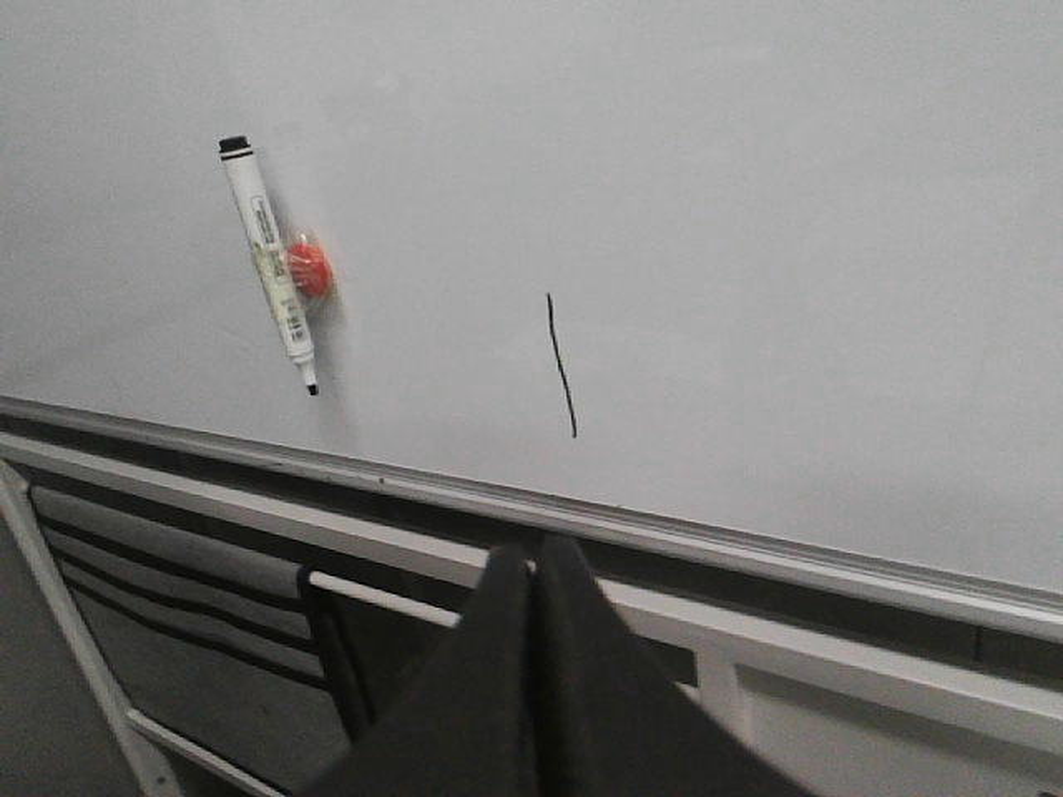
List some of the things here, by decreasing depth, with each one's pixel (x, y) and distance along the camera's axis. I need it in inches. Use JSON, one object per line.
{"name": "gray fabric chair", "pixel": [215, 641], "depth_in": 27.5}
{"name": "red round object", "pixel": [309, 268], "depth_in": 16.1}
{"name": "white marker", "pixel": [240, 163], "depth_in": 15.2}

